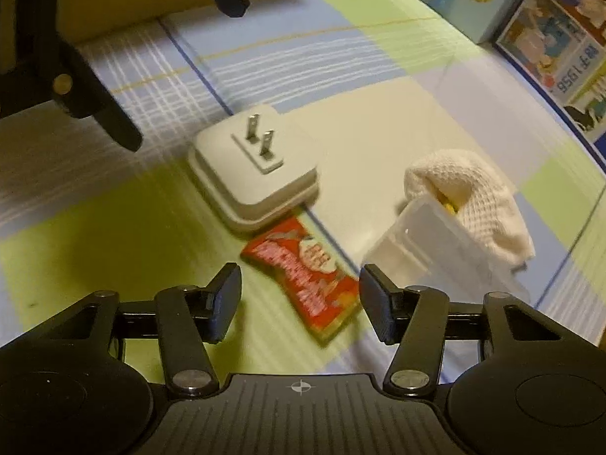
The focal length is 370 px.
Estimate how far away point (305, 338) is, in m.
0.166
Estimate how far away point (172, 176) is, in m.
0.197
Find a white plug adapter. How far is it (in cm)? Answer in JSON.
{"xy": [255, 165], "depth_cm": 18.5}
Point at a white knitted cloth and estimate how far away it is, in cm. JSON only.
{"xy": [487, 212], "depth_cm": 18.1}
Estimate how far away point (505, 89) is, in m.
0.361
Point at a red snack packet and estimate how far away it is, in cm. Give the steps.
Position in the image: (324, 293)
Edges: (266, 232), (346, 318)
Size in pixels = √((346 - 266)² + (318 - 232)²) = 117 px
Actual size ≈ 5.8 cm
Distance = focal length × actual size / size in pixels = 370 × 5.8 / 117 = 18.3 cm
